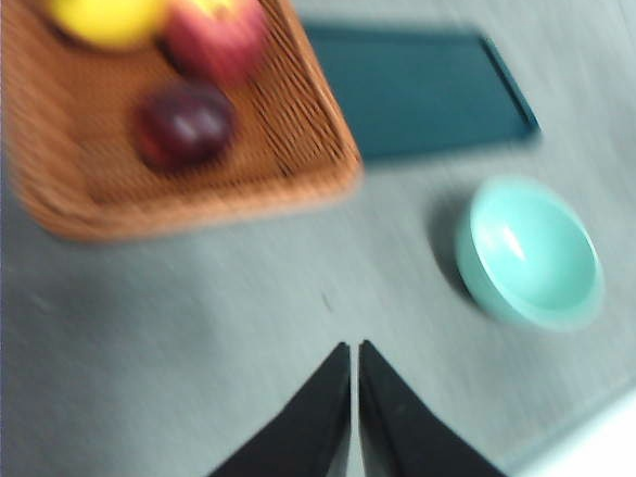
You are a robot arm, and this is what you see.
[request] Does the extended centerline of the gripper come within 5 cm of the red apple near [215, 34]? Write 1 for yes and 0 for no.
[reply] 0
[request] do i go right to grab the bananas near [105, 8]? Write 1 for yes and 0 for no.
[reply] 0
[request] What is the remaining forward travel for the fingers to reach the bananas near [105, 8]? Roughly is fine.
[reply] Roughly 24 cm
[request] Along the gripper's pointing direction, how far is the fingertip plane from the red apple near [215, 34]? Roughly is fine.
[reply] Roughly 25 cm
[request] Gripper vs the bananas near [105, 8] in the camera picture: move up or move down to point straight at it?
[reply] Up
